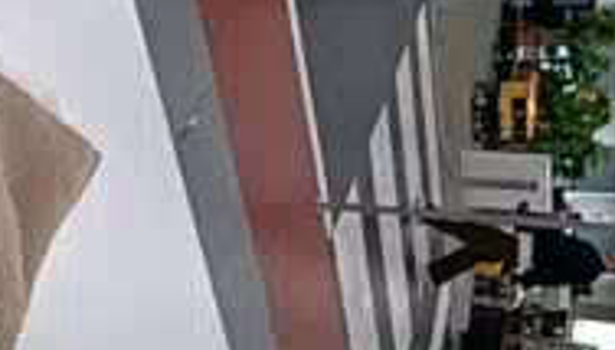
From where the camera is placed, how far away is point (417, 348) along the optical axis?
260.45 inches

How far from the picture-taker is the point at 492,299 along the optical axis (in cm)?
936.2

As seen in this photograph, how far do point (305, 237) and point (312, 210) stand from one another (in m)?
0.143

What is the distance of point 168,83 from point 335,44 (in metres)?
1.923

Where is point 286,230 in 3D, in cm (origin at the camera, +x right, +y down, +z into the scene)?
(-10.9, 24.5, 327.7)

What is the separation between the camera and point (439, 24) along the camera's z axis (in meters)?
7.078

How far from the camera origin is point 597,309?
434.71 inches

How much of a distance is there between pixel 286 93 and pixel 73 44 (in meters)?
2.769

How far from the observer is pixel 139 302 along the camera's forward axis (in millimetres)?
553

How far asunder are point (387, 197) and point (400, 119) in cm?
70.5

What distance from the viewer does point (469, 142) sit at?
371.56 inches

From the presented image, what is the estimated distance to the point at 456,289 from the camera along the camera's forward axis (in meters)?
8.797

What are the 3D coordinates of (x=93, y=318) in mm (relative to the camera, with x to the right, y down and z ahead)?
(-152, 102, 497)

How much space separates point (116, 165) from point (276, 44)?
2.614 m

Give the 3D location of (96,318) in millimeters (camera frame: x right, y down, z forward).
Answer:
(-150, 102, 500)

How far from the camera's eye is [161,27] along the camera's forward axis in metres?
2.104

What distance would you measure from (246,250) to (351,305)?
1.718 metres

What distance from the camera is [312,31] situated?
3.523 meters
